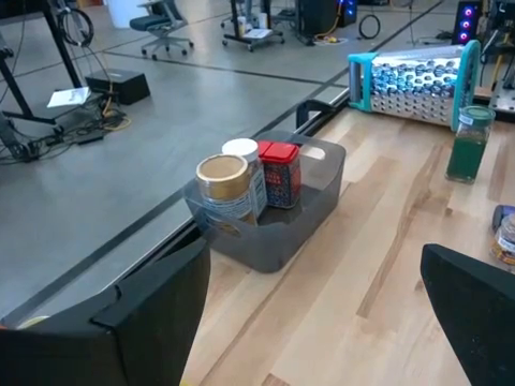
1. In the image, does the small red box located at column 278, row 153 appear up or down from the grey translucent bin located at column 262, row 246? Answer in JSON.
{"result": "up"}
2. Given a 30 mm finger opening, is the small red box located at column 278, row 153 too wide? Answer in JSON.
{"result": true}
